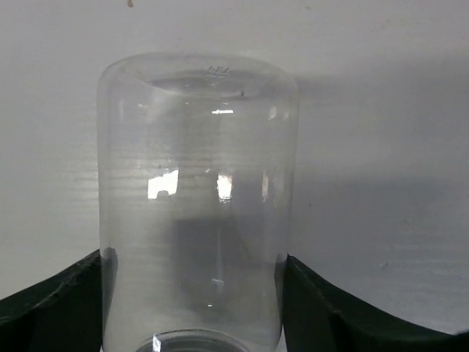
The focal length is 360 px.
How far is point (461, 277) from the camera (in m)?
0.15
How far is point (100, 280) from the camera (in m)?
0.13
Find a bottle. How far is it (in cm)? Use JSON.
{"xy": [198, 129], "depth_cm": 15.8}
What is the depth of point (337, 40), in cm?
14.7
